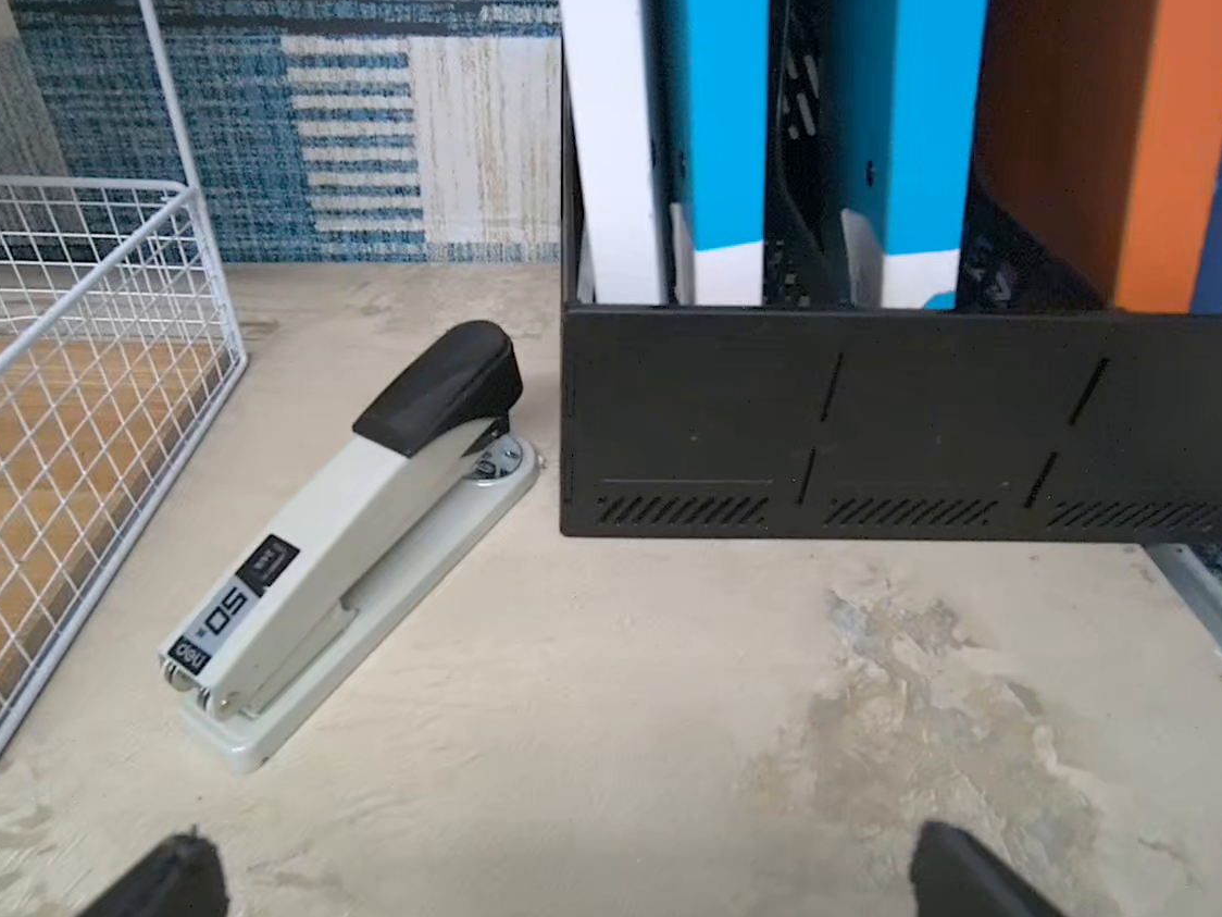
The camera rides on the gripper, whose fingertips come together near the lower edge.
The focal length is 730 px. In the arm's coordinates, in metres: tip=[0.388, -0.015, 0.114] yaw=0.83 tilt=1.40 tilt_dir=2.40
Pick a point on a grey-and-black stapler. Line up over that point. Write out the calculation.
Grey-and-black stapler: at (348, 536)
Going straight down, the gripper lands: below the picture
Offset right in the picture ≈ -0.065 m
Offset up in the picture ≈ 0.119 m
Picture right, in the arm's axes = (cos(yaw), sin(yaw)) = (cos(0.83), sin(0.83)) = (0.675, 0.738)
Picture up, in the arm's axes = (-sin(yaw), cos(yaw)) = (-0.738, 0.675)
Move = offset right × picture right + offset up × picture up = -0.065 × (0.675, 0.738) + 0.119 × (-0.738, 0.675) = (-0.132, 0.032) m
New position = tip + move = (0.388, -0.015) + (-0.132, 0.032) = (0.256, 0.017) m
Distance to move = √((-0.132)² + 0.032²) = 0.136 m
Lined up before the move (within 0.02 m)? 0.136 ≥ 0.02, so no
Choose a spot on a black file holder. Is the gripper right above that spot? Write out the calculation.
Black file holder: at (946, 424)
Going straight down, the gripper lands: below the picture
Offset right in the picture ≈ 0.129 m
Offset up in the picture ≈ 0.161 m
Picture right, in the arm's axes = (cos(yaw), sin(yaw)) = (cos(0.83), sin(0.83)) = (0.675, 0.738)
Picture up, in the arm's axes = (-sin(yaw), cos(yaw)) = (-0.738, 0.675)
Move = offset right × picture right + offset up × picture up = 0.129 × (0.675, 0.738) + 0.161 × (-0.738, 0.675) = (-0.032, 0.204) m
New position = tip + move = (0.388, -0.015) + (-0.032, 0.204) = (0.356, 0.189) m
Distance to move = √((-0.032)² + 0.204²) = 0.206 m
Lined up (within 0.02 m)? 0.206 ≥ 0.02, so no
